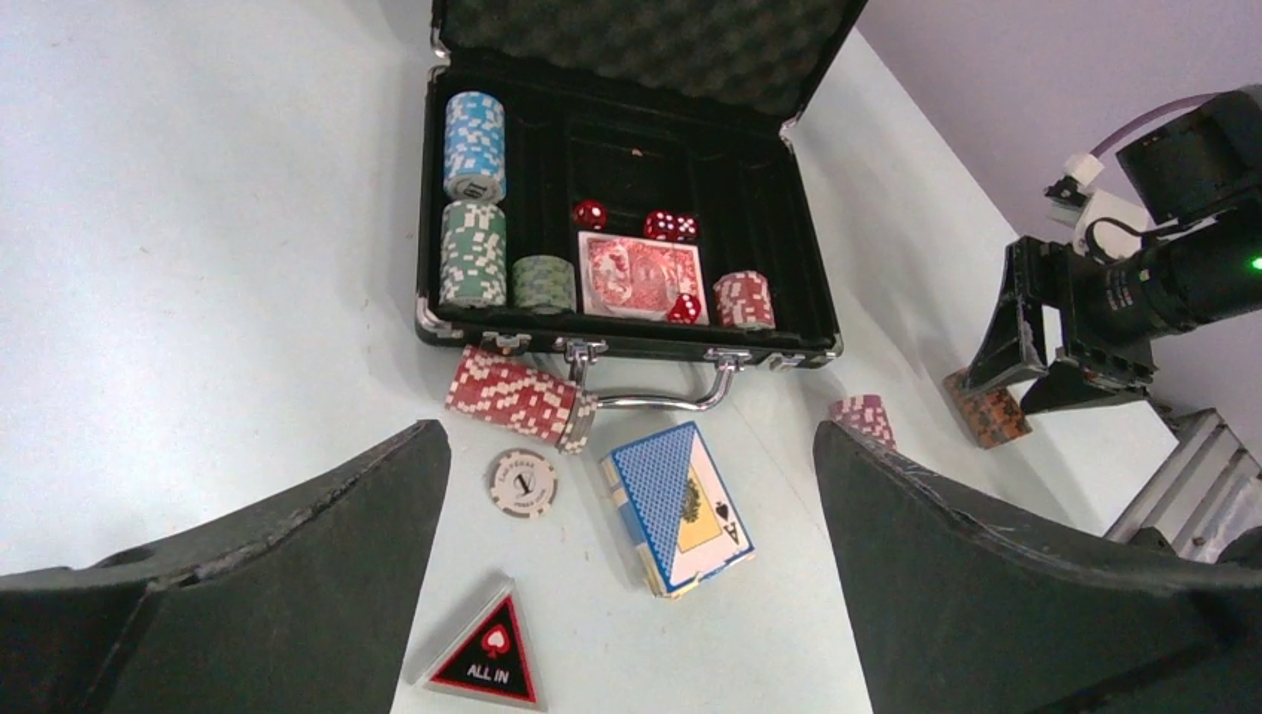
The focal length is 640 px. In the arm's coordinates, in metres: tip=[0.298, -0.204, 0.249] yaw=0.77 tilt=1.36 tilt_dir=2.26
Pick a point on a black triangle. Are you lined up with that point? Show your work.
Black triangle: pixel (484, 670)
Going straight down, the gripper lands at: (481, 576)
Offset right in the image: about 0.005 m
Offset up in the image: about -0.047 m
Image right, in the arm's axes = (cos(yaw), sin(yaw)) = (cos(0.77), sin(0.77)) = (0.718, 0.696)
Image up, in the arm's axes = (-sin(yaw), cos(yaw)) = (-0.696, 0.718)
Move = offset right * image right + offset up * image up = 0.005 * (0.718, 0.696) + (-0.047) * (-0.696, 0.718) = (0.036, -0.030) m
Target = tip + move = (0.298, -0.204) + (0.036, -0.030) = (0.334, -0.234) m
Distance to move = sqrt(0.036^2 + (-0.030)^2) = 0.047 m
Lined up (within 0.02 m)? 0.047 >= 0.02, so no
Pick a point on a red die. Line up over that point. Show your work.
Red die: pixel (590, 211)
Going straight down, the gripper lands at: (481, 576)
Offset right in the image: about 0.046 m
Offset up in the image: about 0.240 m
Image right, in the arm's axes = (cos(yaw), sin(yaw)) = (cos(0.77), sin(0.77)) = (0.718, 0.696)
Image up, in the arm's axes = (-sin(yaw), cos(yaw)) = (-0.696, 0.718)
Move = offset right * image right + offset up * image up = 0.046 * (0.718, 0.696) + 0.240 * (-0.696, 0.718) = (-0.134, 0.204) m
Target = tip + move = (0.298, -0.204) + (-0.134, 0.204) = (0.164, 0.000) m
Distance to move = sqrt((-0.134)^2 + 0.204^2) = 0.244 m
Already lined up (within 0.02 m)? 0.244 >= 0.02, so no
